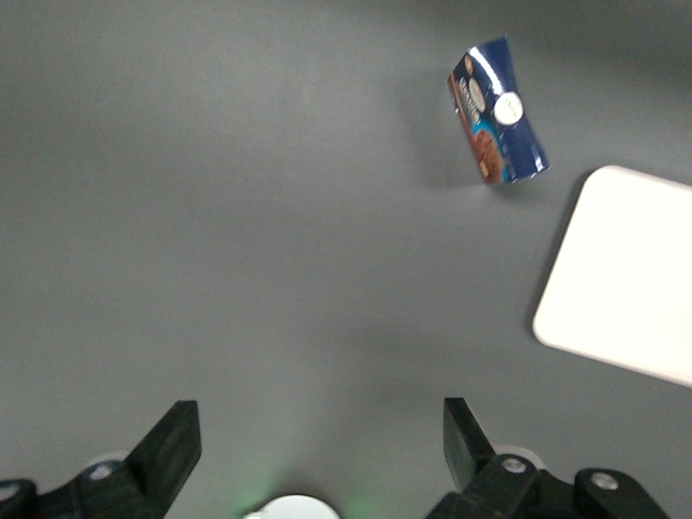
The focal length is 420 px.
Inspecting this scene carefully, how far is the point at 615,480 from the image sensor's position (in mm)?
94

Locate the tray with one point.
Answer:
(622, 271)

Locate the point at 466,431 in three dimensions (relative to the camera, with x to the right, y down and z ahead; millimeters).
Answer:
(35, 49, 123)

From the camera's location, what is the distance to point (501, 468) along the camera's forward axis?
0.10 m

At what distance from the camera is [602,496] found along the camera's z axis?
0.09m

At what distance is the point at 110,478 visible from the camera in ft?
0.33

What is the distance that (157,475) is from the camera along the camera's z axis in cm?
11.6

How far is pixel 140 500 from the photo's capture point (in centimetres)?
8.7

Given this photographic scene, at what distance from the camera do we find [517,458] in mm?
105

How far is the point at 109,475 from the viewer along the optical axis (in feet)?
0.33

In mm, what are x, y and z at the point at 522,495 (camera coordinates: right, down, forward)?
(38, 51, 92)
